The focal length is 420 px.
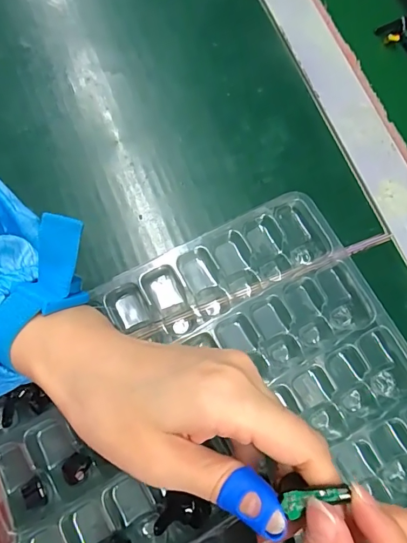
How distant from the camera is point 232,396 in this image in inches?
6.03

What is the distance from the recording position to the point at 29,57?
0.330 m

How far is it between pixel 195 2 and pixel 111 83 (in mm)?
104

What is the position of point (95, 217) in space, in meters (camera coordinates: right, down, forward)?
(-0.077, -0.039, 0.300)

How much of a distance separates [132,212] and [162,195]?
0.026m

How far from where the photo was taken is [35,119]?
12.41 inches

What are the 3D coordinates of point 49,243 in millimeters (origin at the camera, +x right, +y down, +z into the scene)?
(-74, -13, 202)

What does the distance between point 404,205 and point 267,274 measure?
0.119 metres

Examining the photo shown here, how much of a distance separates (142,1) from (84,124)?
12.2cm

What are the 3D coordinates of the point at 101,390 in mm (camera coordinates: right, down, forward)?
(-41, 48, 169)

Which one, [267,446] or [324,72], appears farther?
[324,72]

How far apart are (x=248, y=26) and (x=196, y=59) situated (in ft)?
0.187

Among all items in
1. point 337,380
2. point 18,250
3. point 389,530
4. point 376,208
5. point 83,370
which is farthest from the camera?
point 376,208

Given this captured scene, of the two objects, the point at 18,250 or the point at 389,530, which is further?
the point at 18,250

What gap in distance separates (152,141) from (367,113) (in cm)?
17.0

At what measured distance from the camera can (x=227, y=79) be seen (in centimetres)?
33.7

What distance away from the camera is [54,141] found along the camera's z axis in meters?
0.312

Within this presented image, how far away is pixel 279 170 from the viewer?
0.314 m

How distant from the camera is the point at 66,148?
31.1 centimetres

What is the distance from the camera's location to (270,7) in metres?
0.357

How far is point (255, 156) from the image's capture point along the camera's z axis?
317mm

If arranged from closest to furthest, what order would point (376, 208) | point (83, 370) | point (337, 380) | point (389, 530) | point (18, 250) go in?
point (389, 530) → point (83, 370) → point (18, 250) → point (337, 380) → point (376, 208)

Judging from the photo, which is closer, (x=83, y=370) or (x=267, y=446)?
(x=267, y=446)
